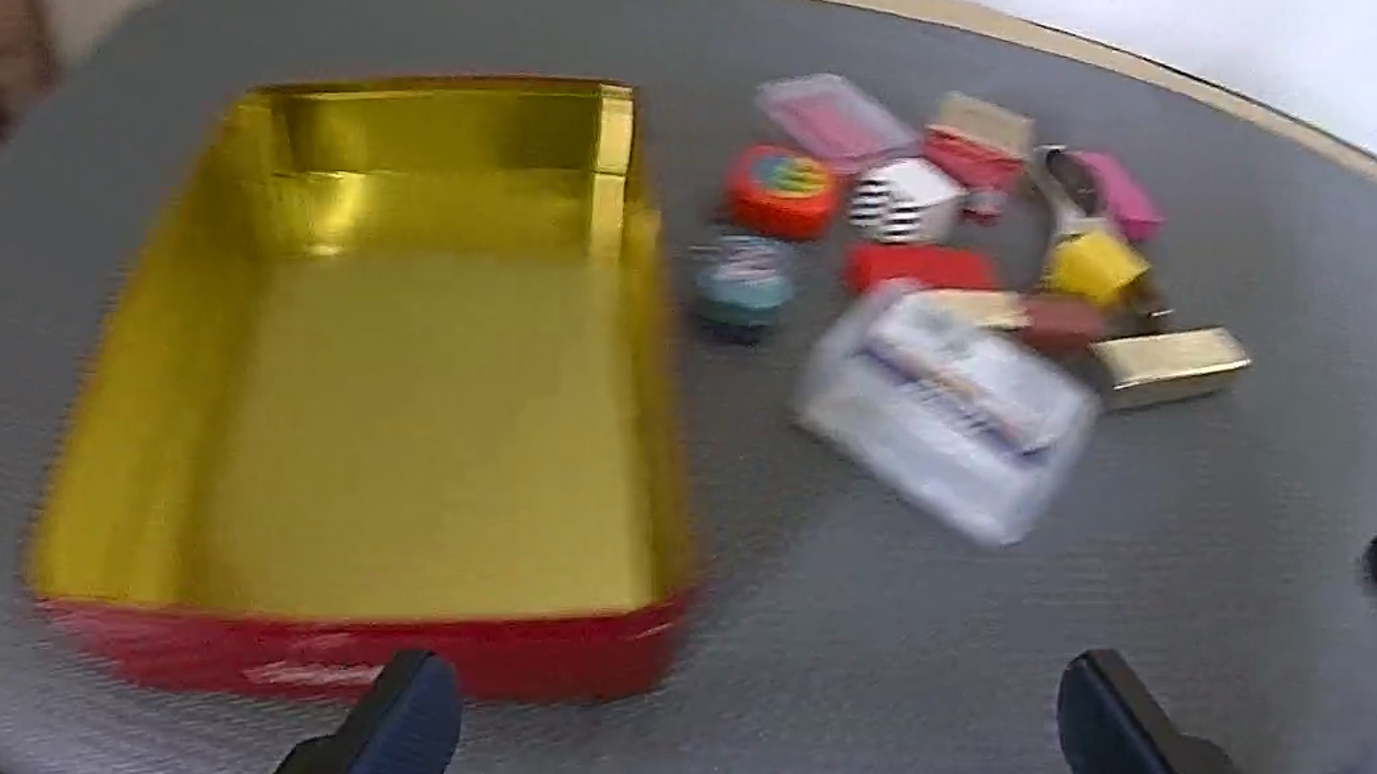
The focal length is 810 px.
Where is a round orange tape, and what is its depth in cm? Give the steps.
Position in the image: (782, 186)
Endpoints: (728, 175), (835, 211)
Size in pixels = √((835 − 728)² + (211 − 175)²) = 113 px
Actual size ≈ 4.7 cm
Distance = focal length × actual size ÷ size in pixels = 810 × 4.7 ÷ 113 = 33.7 cm
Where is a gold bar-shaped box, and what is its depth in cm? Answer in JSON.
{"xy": [1165, 367], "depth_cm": 31.2}
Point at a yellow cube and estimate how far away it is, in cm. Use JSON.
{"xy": [1093, 269], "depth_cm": 32.3}
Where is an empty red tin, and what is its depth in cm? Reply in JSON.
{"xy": [112, 618], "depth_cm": 14.8}
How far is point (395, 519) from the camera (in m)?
0.23
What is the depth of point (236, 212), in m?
0.26
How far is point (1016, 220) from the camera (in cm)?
37.8
